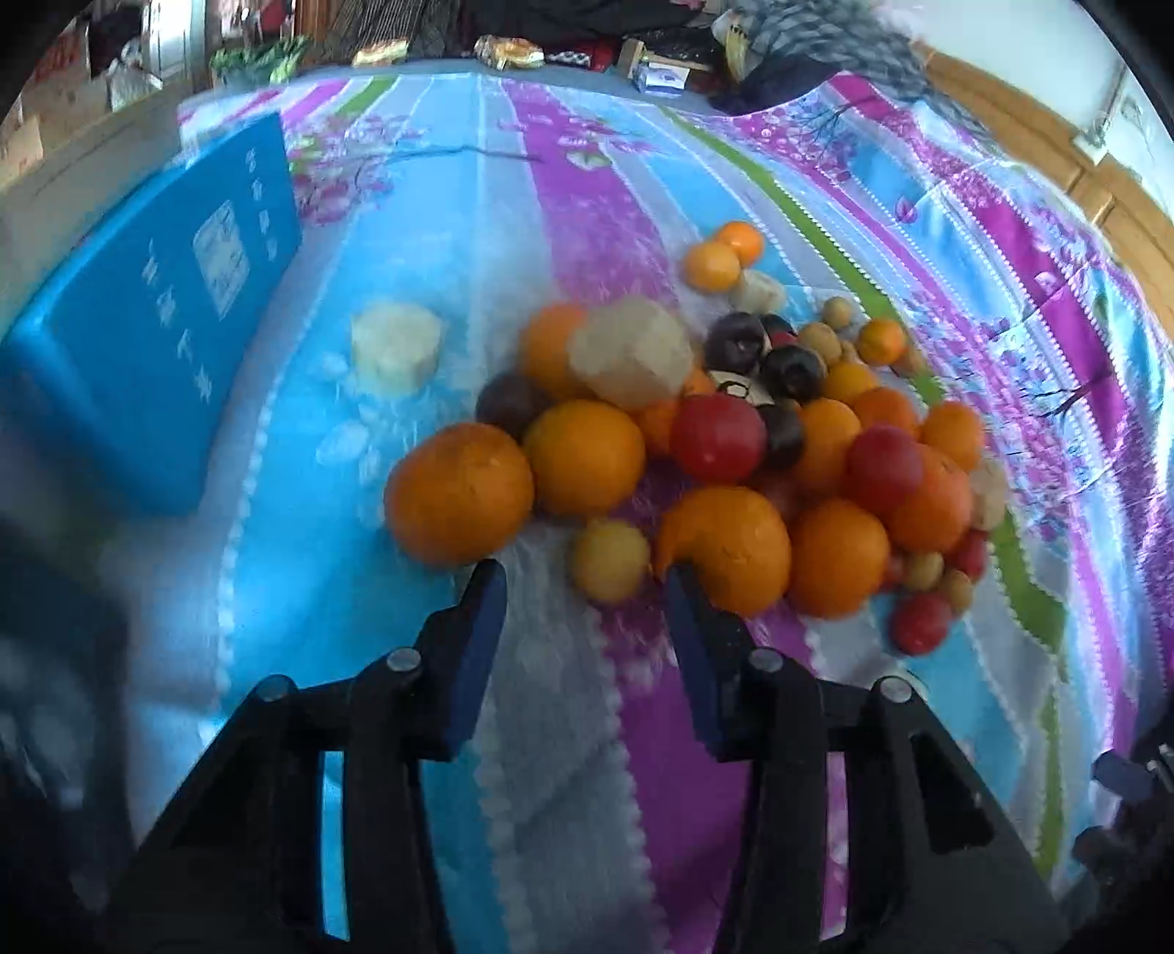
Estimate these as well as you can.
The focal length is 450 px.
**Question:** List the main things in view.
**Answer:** Orange fruits, red fruits, dark round fruits, small yellowish fruits, pale chunks, blue box, striped cloth, black gripper

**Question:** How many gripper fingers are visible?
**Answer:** Two

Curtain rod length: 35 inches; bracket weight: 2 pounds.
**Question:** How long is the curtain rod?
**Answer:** 35 inches

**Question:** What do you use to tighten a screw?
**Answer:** A screwdriver

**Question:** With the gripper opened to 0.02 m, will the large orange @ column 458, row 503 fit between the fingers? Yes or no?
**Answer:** No

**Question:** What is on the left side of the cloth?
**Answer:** It is a blue box with white markings on it.

